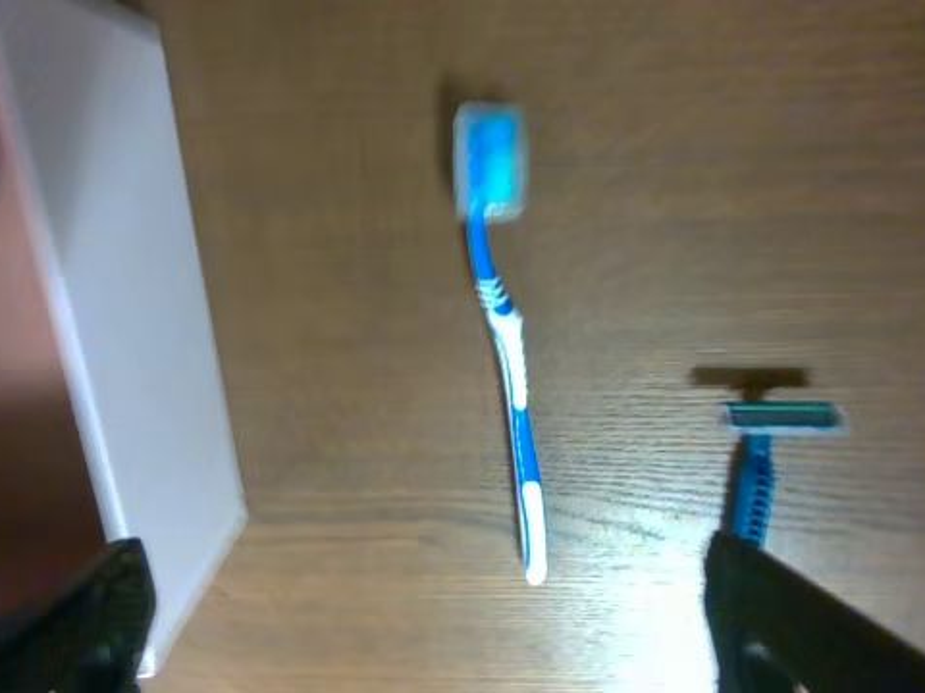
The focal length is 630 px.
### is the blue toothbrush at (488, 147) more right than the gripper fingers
Yes

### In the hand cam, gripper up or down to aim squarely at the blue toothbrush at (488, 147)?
Nudge it up.

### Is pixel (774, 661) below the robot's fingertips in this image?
Yes.

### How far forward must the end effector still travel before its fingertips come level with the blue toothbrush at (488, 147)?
Roughly 156 mm.

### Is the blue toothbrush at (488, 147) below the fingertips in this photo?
No.

